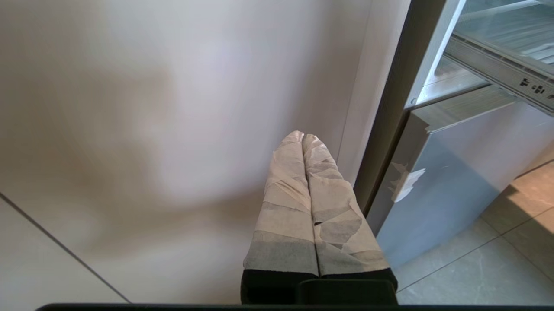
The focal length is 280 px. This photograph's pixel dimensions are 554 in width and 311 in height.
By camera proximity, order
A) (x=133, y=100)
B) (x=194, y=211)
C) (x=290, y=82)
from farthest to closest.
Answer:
1. (x=194, y=211)
2. (x=290, y=82)
3. (x=133, y=100)

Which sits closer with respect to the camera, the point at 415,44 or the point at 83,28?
the point at 83,28

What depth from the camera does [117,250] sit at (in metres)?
0.452

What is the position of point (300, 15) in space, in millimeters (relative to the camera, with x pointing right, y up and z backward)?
(26, 162, -317)

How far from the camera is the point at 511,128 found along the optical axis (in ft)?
2.014

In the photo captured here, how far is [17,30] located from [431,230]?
1071 mm

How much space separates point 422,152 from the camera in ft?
1.627

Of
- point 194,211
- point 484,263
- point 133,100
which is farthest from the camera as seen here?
point 484,263

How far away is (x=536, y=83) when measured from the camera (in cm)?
38.5

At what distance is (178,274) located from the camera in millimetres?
594

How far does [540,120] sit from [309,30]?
2.189 ft

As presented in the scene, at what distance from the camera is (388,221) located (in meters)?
0.675

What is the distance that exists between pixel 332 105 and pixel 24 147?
384mm

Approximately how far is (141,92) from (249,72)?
122mm

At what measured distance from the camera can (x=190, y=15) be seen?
269 mm

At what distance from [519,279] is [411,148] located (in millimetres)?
1064

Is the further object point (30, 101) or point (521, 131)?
point (521, 131)

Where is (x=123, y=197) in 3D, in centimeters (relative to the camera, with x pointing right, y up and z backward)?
(-20.9, -5.2, -38.3)

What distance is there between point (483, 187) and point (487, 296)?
523 mm

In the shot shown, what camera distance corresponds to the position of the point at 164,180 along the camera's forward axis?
1.297 ft

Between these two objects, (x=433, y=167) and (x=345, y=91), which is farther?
(x=433, y=167)

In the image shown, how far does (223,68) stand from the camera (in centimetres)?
32.2

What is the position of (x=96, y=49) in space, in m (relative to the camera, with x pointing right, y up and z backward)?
(-0.163, 0.099, -0.253)
